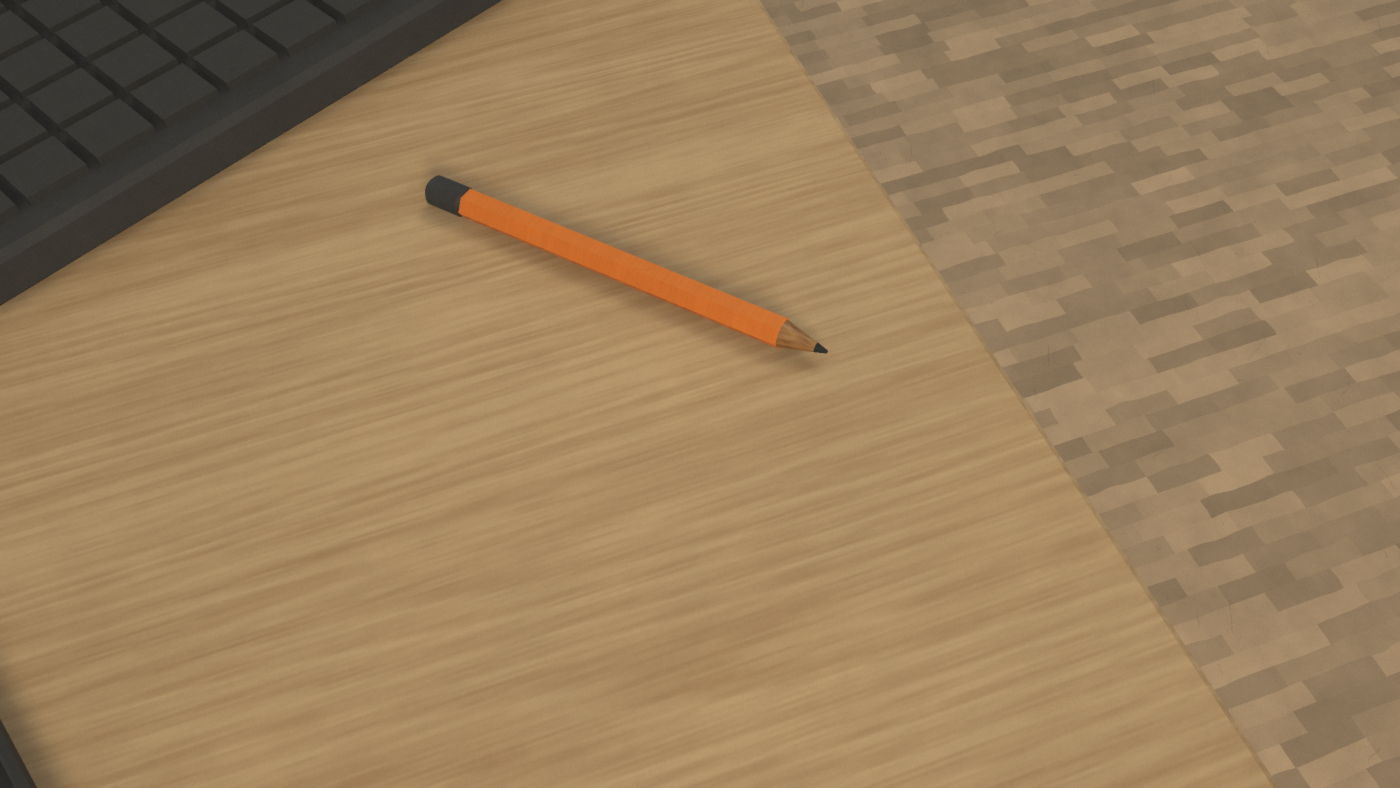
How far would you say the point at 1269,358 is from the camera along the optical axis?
3.494ft

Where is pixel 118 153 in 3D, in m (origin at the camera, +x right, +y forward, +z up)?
(-0.145, 0.330, 0.060)

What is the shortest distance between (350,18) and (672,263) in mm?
120

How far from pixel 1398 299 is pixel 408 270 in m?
1.013

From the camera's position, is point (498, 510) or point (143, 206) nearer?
point (498, 510)

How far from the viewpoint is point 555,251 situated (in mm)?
319

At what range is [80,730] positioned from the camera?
251 mm

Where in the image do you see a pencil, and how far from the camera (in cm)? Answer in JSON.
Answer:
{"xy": [619, 266], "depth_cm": 31.2}

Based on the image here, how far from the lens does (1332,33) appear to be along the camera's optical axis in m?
1.315

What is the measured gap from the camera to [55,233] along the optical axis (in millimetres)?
318

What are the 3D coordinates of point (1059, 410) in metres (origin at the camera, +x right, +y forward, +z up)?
(0.282, 1.040, -0.013)

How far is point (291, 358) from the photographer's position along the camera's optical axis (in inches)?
12.08

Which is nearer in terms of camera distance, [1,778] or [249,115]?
[1,778]

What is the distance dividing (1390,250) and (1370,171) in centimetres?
9.9

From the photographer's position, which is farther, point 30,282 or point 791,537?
point 30,282

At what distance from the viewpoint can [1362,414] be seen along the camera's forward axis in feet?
3.371

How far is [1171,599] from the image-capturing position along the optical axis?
93.4cm

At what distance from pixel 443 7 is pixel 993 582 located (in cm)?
22.3
